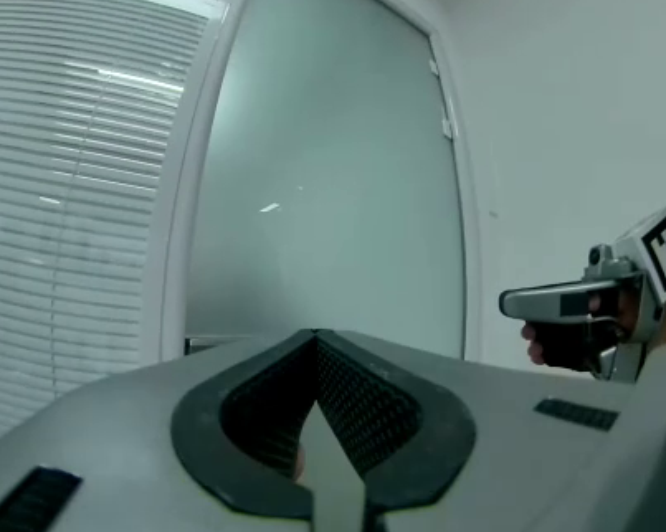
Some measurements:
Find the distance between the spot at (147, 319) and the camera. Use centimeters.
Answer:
36.6
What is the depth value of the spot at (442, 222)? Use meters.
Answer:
0.824
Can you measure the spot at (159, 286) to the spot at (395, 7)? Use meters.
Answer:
1.333
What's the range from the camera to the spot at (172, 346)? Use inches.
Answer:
15.3
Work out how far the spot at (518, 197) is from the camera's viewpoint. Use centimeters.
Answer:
90.1
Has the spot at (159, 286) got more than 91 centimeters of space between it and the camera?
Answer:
no
